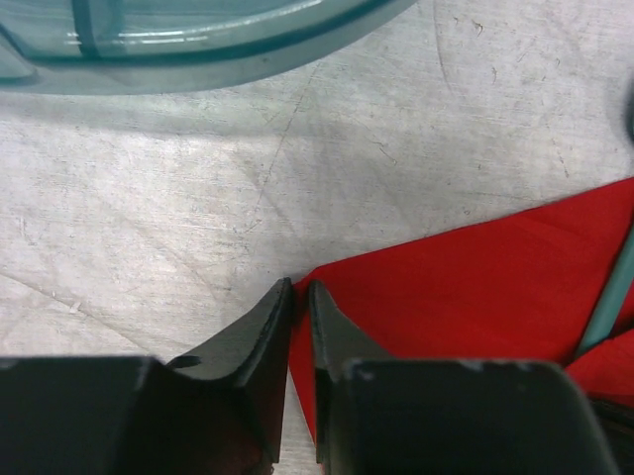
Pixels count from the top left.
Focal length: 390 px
- how far is the surface at (626, 385) from the surface at (502, 168) in real life
- 10.2 centimetres.
- how far is the surface at (504, 301) from the surface at (20, 314) in real life
- 19.1 centimetres.
- how far is the surface at (317, 350) from the surface at (535, 100) in real life
- 12.4 centimetres.
- distance from camera to the surface at (535, 100)?
- 14.0 centimetres.
